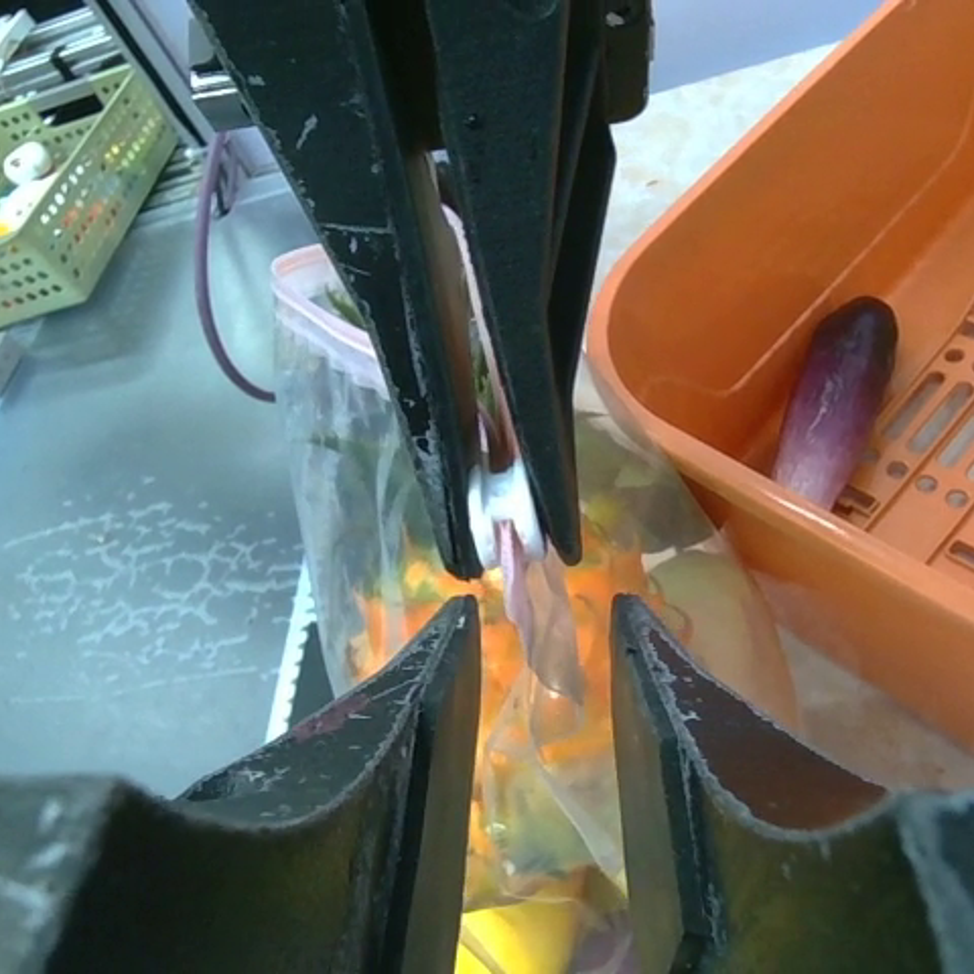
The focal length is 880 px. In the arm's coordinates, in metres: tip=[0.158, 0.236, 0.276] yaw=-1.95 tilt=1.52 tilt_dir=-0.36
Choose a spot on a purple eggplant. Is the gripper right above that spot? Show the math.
Purple eggplant: pixel (851, 354)
Spot straight below the gripper: (545, 614)
Error right in the picture ~ 0.091 m
Error up in the picture ~ 0.237 m
Picture right, in the arm's axes = (cos(yaw), sin(yaw)) = (cos(-1.95), sin(-1.95)) = (-0.370, -0.929)
Picture up, in the arm's axes = (-sin(yaw), cos(yaw)) = (0.929, -0.370)
Move = error right * picture right + error up * picture up = 0.091 * (-0.370, -0.929) + 0.237 * (0.929, -0.370) = (0.187, -0.172) m
New position = tip + move = (0.158, 0.236) + (0.187, -0.172) = (0.345, 0.064) m
Distance to move = sqrt(0.187**2 + (-0.172)**2) = 0.254 m
Lined up (within 0.02 m)? 0.254 >= 0.02, so no
